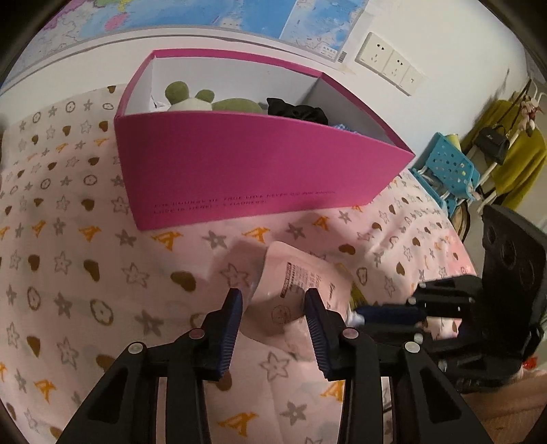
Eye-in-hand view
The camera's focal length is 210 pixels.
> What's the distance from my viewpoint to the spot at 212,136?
approximately 4.2 inches
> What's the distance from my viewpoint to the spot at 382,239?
approximately 9.8 inches
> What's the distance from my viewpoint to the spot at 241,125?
approximately 4.2 inches
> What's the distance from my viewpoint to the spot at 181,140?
approximately 4.0 inches
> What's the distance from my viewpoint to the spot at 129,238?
approximately 5.7 inches
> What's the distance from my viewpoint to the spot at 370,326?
approximately 5.0 inches
